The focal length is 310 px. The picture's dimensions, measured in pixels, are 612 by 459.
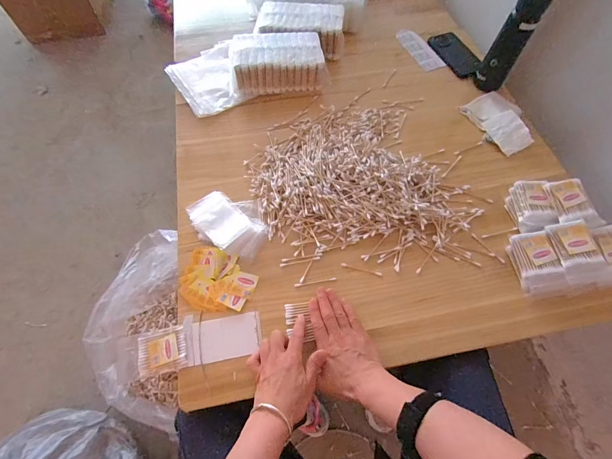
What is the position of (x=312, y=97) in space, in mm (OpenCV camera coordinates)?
(15, -296, 693)

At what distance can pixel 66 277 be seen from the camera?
105.0cm

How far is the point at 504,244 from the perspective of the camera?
0.510 metres

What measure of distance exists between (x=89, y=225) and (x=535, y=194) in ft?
4.270

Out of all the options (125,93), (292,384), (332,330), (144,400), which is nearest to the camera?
(292,384)

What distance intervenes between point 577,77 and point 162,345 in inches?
34.39

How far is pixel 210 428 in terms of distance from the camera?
1.507 ft

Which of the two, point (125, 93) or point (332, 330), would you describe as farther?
point (125, 93)

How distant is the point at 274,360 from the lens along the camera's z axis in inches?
16.23

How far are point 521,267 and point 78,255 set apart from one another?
4.173 feet

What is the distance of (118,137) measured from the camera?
1228 mm

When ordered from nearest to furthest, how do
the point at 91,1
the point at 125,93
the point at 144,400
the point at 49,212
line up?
the point at 144,400, the point at 49,212, the point at 125,93, the point at 91,1

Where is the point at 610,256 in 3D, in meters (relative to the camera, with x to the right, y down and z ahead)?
(0.434, 0.038, 0.439)

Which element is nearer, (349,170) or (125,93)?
(349,170)

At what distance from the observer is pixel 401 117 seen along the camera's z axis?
0.643 meters

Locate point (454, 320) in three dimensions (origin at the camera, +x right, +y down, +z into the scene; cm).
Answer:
(22.8, 14.0, 47.5)

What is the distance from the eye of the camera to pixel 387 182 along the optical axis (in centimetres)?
53.9

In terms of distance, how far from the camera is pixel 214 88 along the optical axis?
68.2 cm

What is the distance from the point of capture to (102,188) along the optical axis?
1141 millimetres

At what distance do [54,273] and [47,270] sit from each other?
1.03 inches

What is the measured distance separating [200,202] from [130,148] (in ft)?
2.753

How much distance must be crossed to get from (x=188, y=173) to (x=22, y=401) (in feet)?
2.760

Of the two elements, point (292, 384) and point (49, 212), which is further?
point (49, 212)
